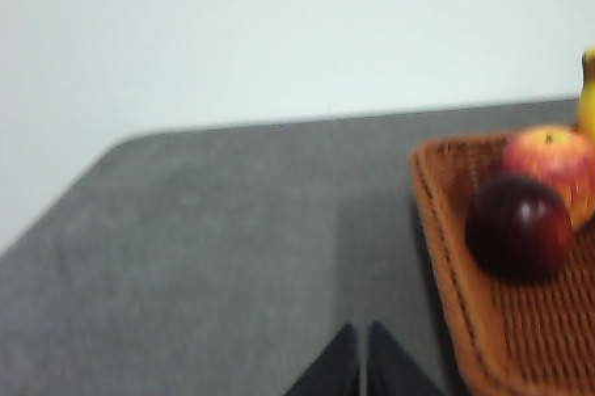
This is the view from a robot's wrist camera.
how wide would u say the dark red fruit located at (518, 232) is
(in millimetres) 61 millimetres.
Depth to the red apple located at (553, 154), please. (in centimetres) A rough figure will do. 39 centimetres.
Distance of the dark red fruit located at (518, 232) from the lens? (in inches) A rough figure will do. 14 inches.
